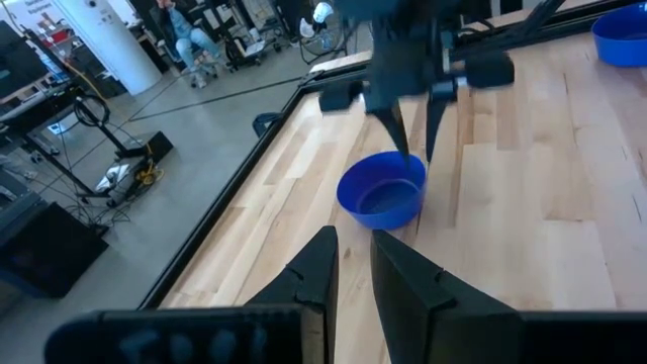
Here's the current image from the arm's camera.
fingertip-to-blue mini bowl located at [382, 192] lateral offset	right: 68 mm
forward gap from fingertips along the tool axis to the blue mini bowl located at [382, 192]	336 mm
